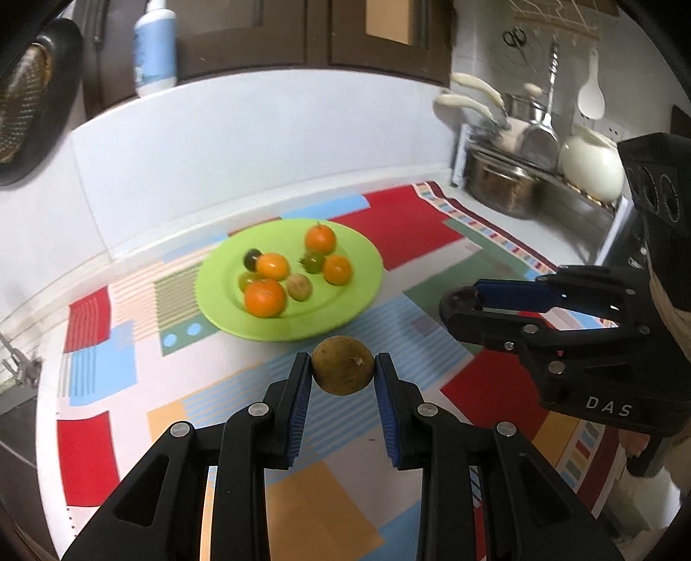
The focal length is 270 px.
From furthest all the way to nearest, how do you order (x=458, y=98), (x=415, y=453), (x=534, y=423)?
(x=458, y=98)
(x=534, y=423)
(x=415, y=453)

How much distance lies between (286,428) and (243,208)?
13.86 inches

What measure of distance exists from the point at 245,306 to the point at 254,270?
0.234 ft

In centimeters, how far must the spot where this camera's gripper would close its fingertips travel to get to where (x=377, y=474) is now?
9.9

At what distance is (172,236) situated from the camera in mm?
310

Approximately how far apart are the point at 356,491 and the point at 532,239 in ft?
1.652

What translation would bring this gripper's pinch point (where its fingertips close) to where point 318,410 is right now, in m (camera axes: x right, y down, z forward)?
(-0.018, 0.057, 0.061)

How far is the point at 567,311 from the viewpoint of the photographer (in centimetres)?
26.9

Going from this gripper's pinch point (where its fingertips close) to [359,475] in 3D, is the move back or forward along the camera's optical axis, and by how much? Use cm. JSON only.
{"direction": "forward", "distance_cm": 2.3}

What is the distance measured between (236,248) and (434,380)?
0.282 m

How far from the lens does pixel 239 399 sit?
194 millimetres

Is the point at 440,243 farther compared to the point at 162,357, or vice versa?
the point at 440,243

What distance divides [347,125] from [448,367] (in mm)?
379

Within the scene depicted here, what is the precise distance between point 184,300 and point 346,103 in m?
0.369

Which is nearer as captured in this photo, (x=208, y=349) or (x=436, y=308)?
(x=208, y=349)

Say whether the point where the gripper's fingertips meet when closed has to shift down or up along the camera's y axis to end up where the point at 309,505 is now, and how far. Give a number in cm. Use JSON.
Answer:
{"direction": "down", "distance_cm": 10.9}

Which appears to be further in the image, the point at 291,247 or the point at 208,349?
the point at 291,247

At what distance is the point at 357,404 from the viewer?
0.643ft

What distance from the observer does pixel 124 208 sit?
0.818 feet

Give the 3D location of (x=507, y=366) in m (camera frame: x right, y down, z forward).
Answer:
(0.162, 0.072, 0.217)

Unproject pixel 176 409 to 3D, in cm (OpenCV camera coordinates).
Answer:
(-14.3, 10.0, 17.9)

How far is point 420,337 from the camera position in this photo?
0.805 ft

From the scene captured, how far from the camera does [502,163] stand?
41.7 centimetres

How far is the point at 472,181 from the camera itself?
51.6 centimetres

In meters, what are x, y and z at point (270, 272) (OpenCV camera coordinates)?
(-0.078, -0.023, 0.279)

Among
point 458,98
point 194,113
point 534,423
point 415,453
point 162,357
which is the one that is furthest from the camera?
point 458,98

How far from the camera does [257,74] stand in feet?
0.804
